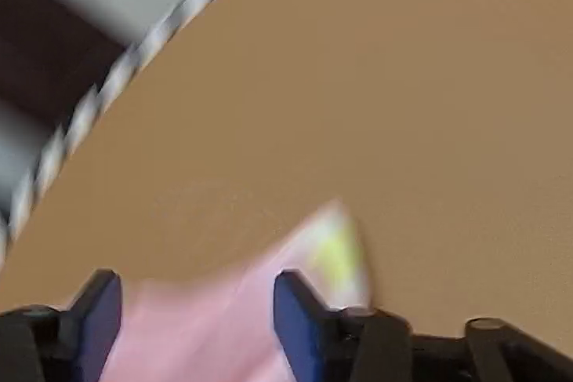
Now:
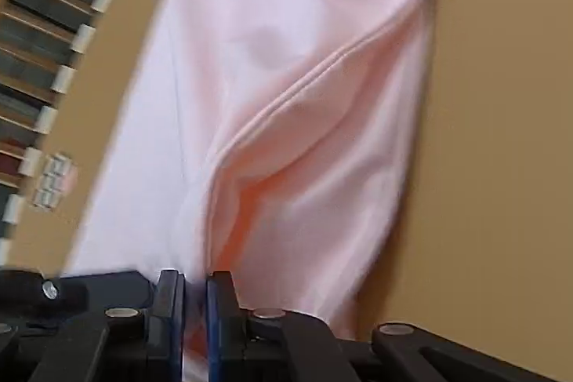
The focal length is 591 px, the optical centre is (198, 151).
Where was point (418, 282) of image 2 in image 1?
out of view
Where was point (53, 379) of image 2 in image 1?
on the gripper
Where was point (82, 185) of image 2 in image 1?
out of view
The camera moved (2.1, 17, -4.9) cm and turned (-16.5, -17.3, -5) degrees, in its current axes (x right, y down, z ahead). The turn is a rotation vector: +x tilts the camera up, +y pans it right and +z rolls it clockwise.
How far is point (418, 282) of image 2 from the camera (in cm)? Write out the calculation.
Match in image 1: out of view, so can't triangulate
Estimated depth ≈ 14.9 cm
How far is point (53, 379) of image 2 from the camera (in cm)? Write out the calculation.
Match in image 1: it moves with the camera, so can't triangulate
Estimated depth ≈ 7.3 cm
